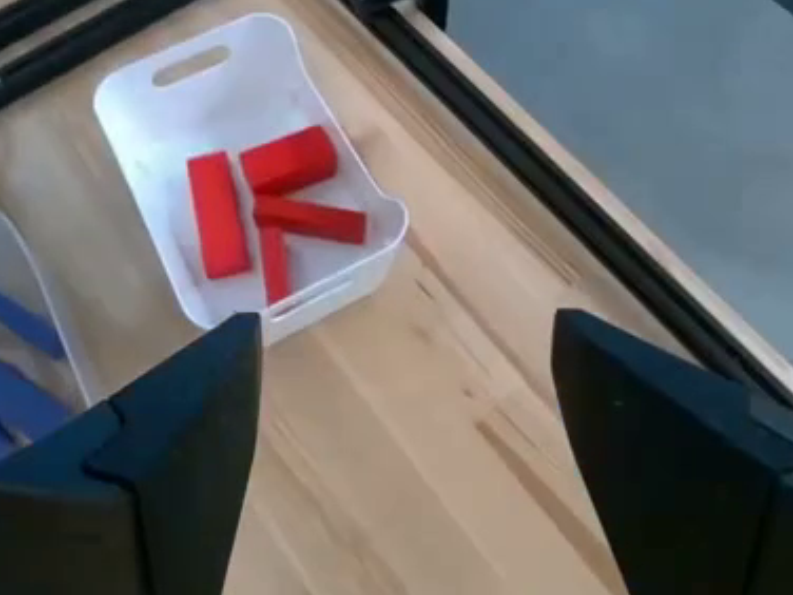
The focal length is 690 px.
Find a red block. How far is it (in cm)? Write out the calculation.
Location: (292, 163)
Edge pixels: (248, 178), (331, 148)
Size in the image = √((331 - 248)² + (178 - 148)²) = 88 px
Actual size ≈ 6.1 cm
Distance from the camera = focal length × actual size / size in the image = 690 × 6.1 / 88 = 47.8 cm
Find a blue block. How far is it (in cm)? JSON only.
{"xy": [26, 323], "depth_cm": 43.1}
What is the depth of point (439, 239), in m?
0.48
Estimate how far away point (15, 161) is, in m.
0.51
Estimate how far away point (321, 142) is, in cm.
47.6
